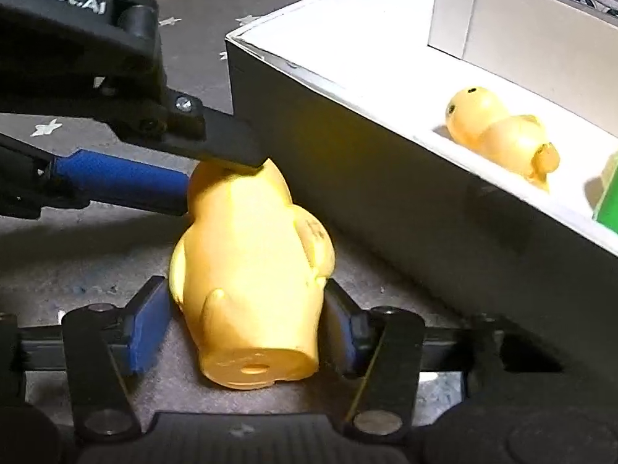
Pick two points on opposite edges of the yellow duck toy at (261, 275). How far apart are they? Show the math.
Real size ≈ 4.7 cm
Edge pixels: (170, 261), (323, 286)
Size in pixels = √((323 - 170)² + (286 - 261)²) = 155 px
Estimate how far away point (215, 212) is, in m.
0.139
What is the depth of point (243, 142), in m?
0.143
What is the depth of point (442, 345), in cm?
8.5
